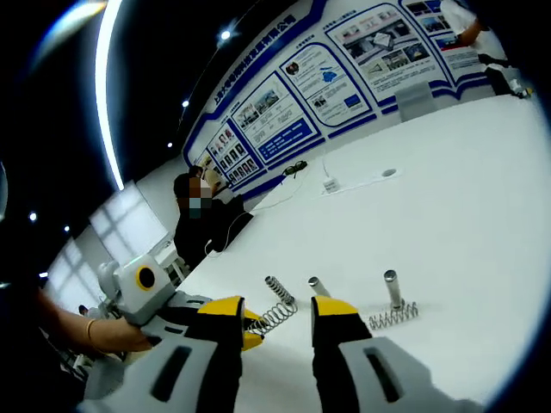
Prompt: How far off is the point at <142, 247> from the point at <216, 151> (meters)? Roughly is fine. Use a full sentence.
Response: The 3D distance between the point at <216, 151> and the point at <142, 247> comes to 2.9m.

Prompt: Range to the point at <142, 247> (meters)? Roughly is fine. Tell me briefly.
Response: Measured from the camera, the point at <142, 247> is 3.5m away.

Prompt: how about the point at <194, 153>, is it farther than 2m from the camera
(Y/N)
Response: Y

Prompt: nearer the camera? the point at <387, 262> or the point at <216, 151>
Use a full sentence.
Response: The point at <387, 262> and the point at <216, 151> differ in depth, and the closer of them is the point at <387, 262>.

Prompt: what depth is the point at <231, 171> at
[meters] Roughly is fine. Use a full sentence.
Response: Seen from the camera, the point at <231, 171> lies at a depth of 3.7m.

